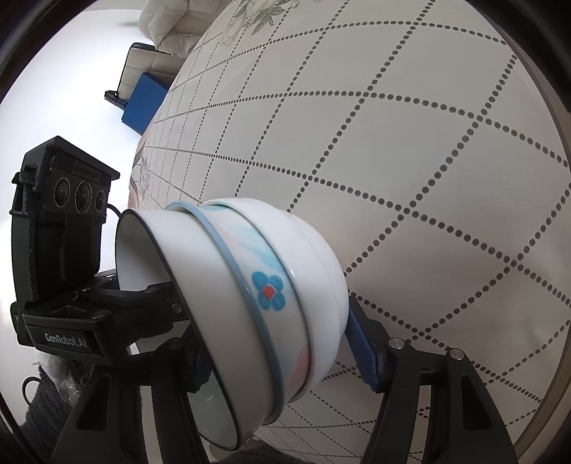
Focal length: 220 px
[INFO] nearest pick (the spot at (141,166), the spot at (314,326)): spot at (314,326)
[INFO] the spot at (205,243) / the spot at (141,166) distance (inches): 23.8
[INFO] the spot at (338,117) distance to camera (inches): 4.1
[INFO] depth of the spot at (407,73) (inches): 2.8
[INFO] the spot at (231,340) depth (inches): 2.2
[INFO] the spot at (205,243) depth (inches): 2.5
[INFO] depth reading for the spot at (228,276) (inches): 2.4
